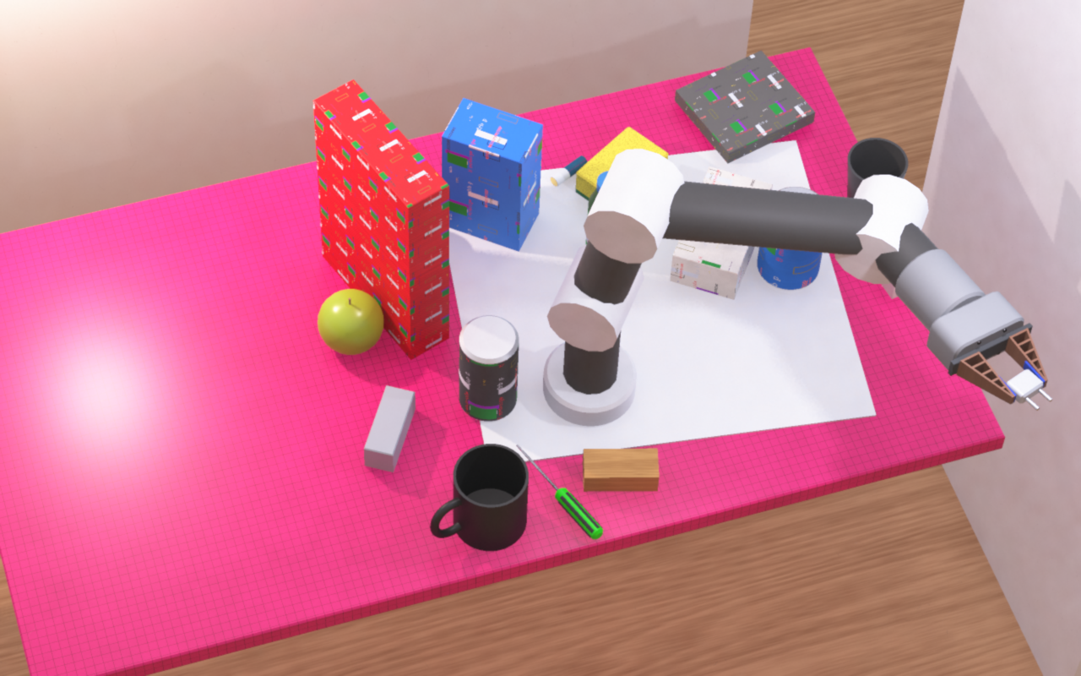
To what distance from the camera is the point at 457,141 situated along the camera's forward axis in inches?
124.77

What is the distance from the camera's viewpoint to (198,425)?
313.6 cm

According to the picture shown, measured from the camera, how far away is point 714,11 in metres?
3.701

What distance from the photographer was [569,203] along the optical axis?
333.3cm

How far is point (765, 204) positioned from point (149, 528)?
0.764m

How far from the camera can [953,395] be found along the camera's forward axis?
3189mm

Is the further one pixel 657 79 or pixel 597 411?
pixel 657 79

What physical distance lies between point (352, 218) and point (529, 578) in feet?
3.087

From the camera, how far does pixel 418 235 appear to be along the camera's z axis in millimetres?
3017

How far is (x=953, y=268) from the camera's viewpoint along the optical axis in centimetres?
294.1

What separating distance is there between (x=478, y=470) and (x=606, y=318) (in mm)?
231

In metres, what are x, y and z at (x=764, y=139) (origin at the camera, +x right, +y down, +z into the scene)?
(0.273, -0.242, 3.380)

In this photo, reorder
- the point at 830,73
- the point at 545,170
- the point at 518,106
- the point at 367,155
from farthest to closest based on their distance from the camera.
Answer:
1. the point at 830,73
2. the point at 518,106
3. the point at 545,170
4. the point at 367,155

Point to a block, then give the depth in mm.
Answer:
(389,428), 3097 mm

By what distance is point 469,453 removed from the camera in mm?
3019

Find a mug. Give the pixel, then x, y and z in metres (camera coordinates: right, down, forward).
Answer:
(486, 498), at (-0.060, 0.179, 3.085)

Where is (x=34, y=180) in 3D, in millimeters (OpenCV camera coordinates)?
(-645, -201, 3540)

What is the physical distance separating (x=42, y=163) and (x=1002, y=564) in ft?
4.723

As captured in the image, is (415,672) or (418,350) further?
(415,672)
